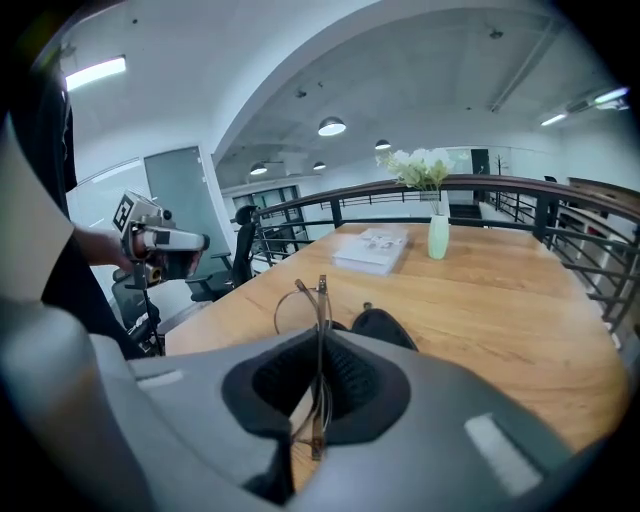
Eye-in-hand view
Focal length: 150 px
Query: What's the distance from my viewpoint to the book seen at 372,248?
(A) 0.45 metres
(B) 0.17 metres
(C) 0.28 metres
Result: (A)
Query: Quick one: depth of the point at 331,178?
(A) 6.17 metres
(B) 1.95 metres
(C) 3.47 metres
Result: (A)
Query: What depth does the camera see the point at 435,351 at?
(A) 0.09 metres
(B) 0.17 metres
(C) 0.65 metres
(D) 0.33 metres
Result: (B)
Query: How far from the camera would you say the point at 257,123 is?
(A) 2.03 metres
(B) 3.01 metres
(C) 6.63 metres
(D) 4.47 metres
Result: (B)
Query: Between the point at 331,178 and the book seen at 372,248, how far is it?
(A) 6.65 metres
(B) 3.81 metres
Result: (A)
